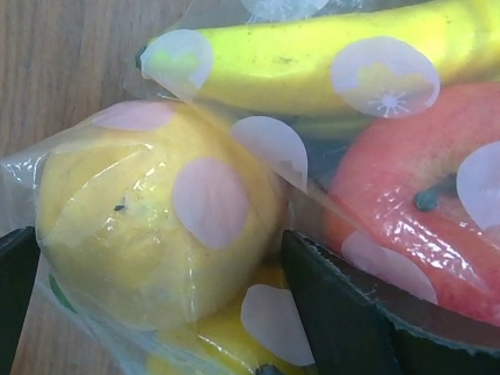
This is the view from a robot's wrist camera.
Should the hand be moved left or right to match up with the red apple?
right
Figure out the distance from the fingertips to the yellow banana seen at (484, 31). In cm, please. Just the number.
11.0
How far away is the yellow plastic fruit seen at (159, 214) from the hand's fingertips, in cm? Just the number.
3.2
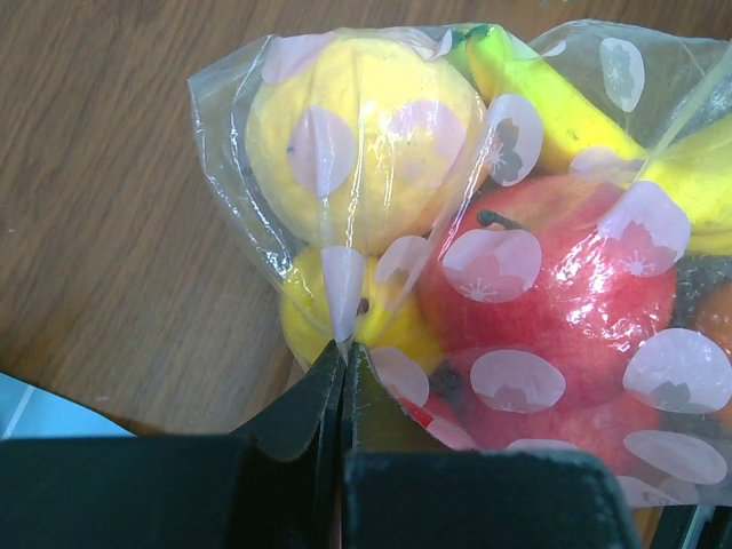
Should the hand be moved left or right to match up with the red apple seen at (553, 275)?
right
Figure out the distance from the fingertips to the yellow plastic fruit seen at (370, 126). In cm, please. Just the number.
7.2
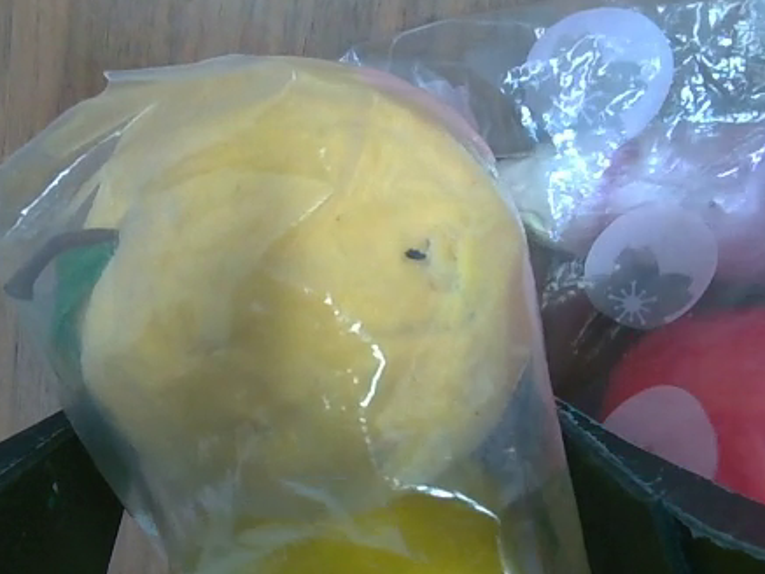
Figure out the distance from the fingertips to the lumpy yellow fruit seen at (308, 328). In cm, please. Just the number.
5.9
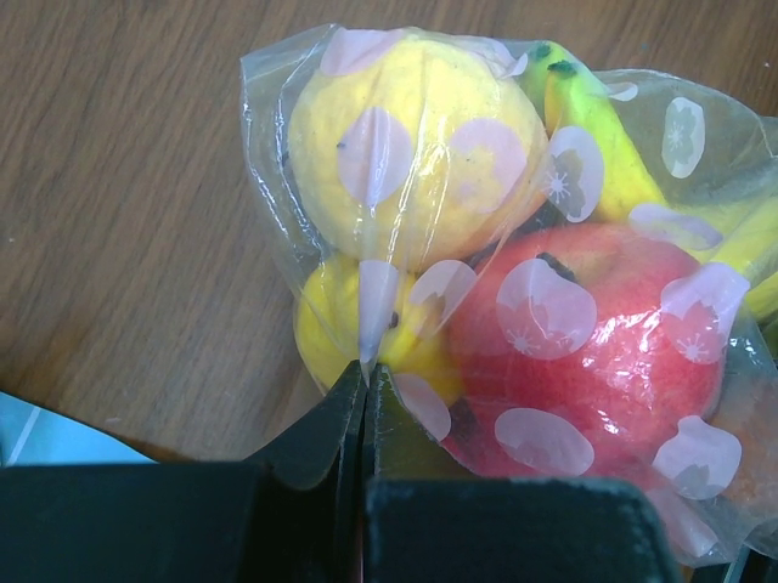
Figure out the distance from the fingertips to the yellow plastic fruit seen at (417, 148). In cm, please. Just the number.
6.9
